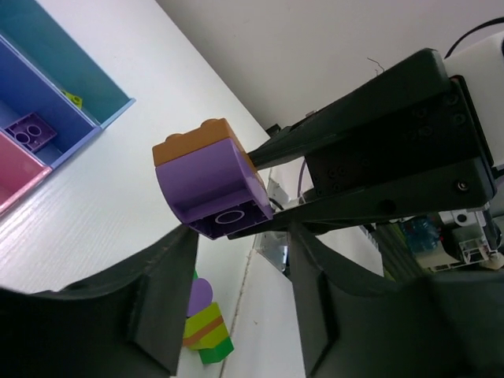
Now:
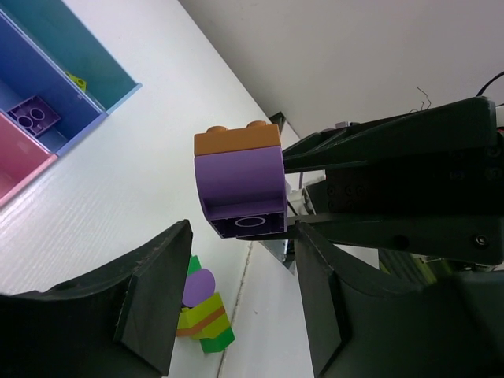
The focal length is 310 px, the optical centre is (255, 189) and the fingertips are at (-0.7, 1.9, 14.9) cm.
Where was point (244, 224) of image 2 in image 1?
[225, 220]
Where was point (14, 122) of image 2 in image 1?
[11, 138]
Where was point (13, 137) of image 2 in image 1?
[10, 152]
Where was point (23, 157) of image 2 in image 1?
[19, 171]
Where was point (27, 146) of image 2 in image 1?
[24, 160]
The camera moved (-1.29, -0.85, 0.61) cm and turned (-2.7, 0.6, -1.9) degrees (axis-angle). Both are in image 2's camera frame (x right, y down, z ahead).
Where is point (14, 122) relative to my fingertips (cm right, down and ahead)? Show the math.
In image 1: (11, 138)
Lens distortion: small
Corrected for the turn = (11, 138) rotated by (2.7, -0.6, 1.9) degrees = (5, 114)
Disparity in x = 5 − 14 = -9 px, too small to triangulate
Estimated depth ≈ 24.8 cm
Right of the camera ≈ -19.5 cm
Down from the camera ≈ -5.4 cm
From the fingertips = (right, down, depth) − fingertips = (-19.5, -5.4, 24.8) − (-0.7, 1.9, 14.9) = (-18.8, -7.3, 9.9) cm
Between the fingers? no
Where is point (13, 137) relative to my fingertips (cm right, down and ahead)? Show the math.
In image 1: (10, 152)
Lens distortion: small
Corrected for the turn = (10, 152) rotated by (2.7, -0.6, 1.9) degrees = (4, 128)
Disparity in x = 4 − 13 = -9 px, too small to triangulate
Estimated depth ≈ 25.6 cm
Right of the camera ≈ -20.2 cm
Down from the camera ≈ -4.3 cm
From the fingertips = (right, down, depth) − fingertips = (-20.2, -4.3, 25.6) − (-0.7, 1.9, 14.9) = (-19.5, -6.2, 10.7) cm
Between the fingers? no
